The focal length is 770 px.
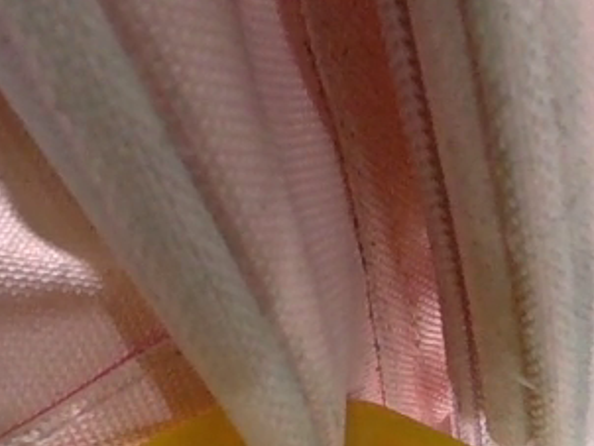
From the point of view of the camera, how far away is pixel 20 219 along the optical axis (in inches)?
2.62

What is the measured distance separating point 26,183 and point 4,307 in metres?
0.014

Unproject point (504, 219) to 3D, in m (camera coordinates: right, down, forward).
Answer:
(0.018, 0.000, 0.068)

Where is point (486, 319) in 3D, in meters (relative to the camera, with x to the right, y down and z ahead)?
(0.018, 0.009, 0.075)

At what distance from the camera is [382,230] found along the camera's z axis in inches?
3.17

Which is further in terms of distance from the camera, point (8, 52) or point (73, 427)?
point (73, 427)

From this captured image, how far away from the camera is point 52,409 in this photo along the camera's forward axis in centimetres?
7.8

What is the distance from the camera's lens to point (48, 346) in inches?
2.97

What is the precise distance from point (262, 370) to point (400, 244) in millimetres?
25

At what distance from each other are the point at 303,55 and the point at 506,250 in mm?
26

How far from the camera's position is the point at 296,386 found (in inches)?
2.56

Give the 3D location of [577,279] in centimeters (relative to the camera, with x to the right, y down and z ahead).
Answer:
(2.7, 0.5, 7.3)

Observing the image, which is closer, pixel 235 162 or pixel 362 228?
pixel 235 162

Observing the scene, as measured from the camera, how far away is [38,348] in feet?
0.246

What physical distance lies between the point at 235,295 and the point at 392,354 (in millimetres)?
34

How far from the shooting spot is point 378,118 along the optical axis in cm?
7.4

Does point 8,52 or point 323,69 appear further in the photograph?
point 323,69

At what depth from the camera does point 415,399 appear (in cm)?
9.2

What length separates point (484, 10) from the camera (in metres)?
0.059
